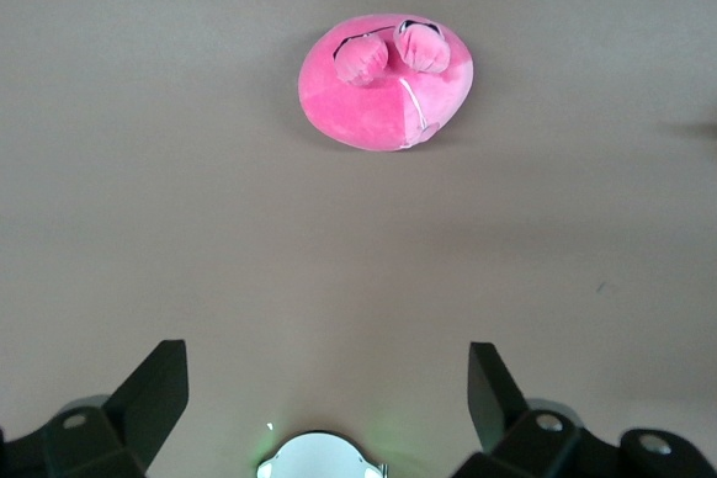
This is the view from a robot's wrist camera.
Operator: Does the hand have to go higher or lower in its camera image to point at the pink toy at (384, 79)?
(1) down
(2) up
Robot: (2) up
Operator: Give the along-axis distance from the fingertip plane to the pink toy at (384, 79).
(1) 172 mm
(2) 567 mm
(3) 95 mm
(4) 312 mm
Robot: (4) 312 mm
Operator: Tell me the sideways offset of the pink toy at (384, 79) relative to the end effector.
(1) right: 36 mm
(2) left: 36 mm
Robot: (1) right: 36 mm
